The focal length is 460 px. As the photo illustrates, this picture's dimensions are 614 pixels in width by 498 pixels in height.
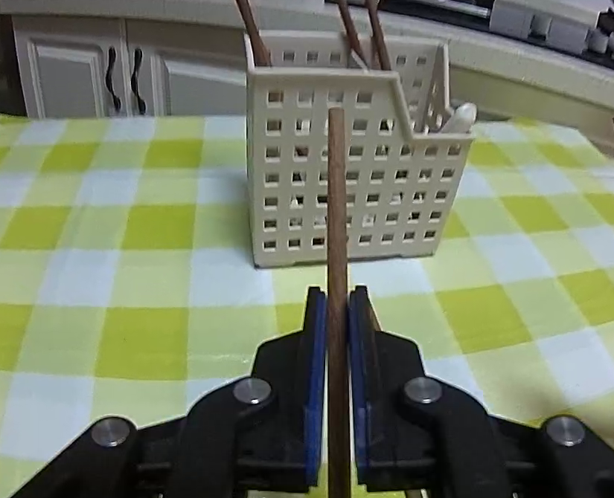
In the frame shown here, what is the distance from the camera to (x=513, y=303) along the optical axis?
0.316 m

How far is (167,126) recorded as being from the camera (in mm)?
486

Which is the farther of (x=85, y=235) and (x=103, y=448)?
(x=85, y=235)

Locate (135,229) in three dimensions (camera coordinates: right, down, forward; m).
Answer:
(-0.138, -0.013, 0.352)

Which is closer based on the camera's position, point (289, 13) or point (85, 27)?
point (289, 13)

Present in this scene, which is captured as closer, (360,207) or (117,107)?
(360,207)

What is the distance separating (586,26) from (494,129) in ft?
2.017

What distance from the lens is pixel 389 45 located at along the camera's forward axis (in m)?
0.307

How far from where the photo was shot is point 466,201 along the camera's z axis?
41.4cm

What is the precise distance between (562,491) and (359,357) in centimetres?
5.0

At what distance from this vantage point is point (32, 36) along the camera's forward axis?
0.818 m

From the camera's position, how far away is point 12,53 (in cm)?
103.3

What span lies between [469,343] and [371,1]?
24.5 cm

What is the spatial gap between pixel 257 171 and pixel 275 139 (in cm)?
2.4

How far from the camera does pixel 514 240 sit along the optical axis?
14.70 inches

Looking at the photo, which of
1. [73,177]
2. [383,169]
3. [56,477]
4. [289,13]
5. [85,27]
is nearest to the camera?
[56,477]

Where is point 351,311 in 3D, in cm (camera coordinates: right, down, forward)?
(1.1, 1.5, 11.3)

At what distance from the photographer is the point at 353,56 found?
0.973ft

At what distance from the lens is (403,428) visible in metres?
0.075

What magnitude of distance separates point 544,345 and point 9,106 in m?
1.404

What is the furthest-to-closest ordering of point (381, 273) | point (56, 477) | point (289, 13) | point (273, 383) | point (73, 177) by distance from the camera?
point (289, 13) → point (73, 177) → point (381, 273) → point (273, 383) → point (56, 477)

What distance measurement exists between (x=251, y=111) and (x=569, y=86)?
1.643 feet

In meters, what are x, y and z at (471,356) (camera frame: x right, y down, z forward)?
(0.105, 0.072, 0.280)
